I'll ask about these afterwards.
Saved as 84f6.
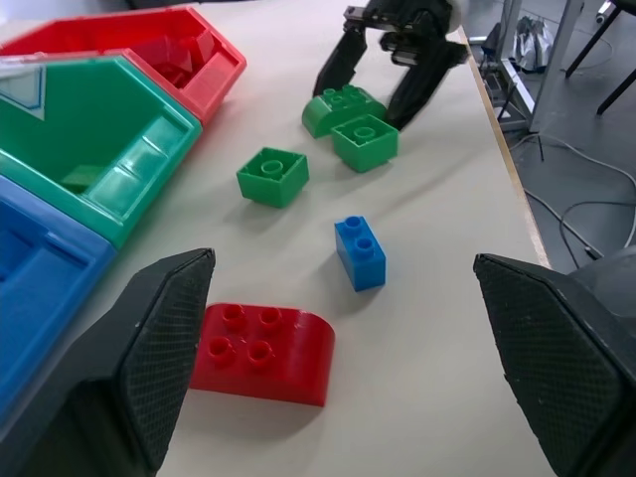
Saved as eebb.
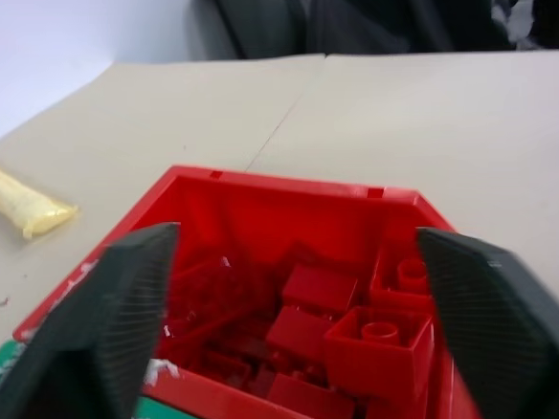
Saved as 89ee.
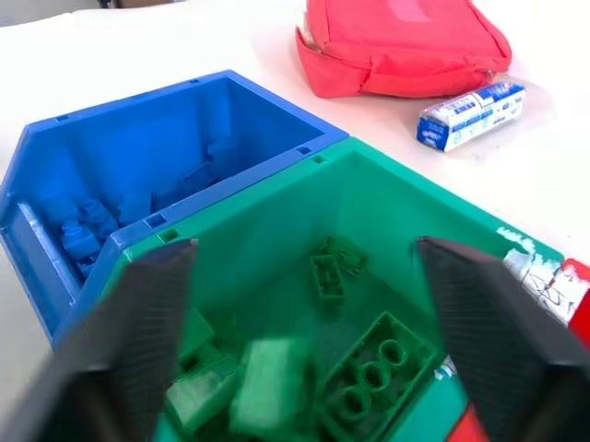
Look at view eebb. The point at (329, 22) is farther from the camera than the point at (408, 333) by 24.7 in.
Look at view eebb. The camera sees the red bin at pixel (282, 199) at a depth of 7.9 in.
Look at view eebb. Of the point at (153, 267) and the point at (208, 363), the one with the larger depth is the point at (208, 363).
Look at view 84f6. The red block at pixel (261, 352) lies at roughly 5.7 in from the camera.
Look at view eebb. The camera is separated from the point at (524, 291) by 2.6 in.
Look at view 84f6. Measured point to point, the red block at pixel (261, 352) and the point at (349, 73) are 9.5 in apart.
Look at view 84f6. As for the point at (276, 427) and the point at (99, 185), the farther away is the point at (99, 185).
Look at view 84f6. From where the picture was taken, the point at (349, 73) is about 12.1 in away.
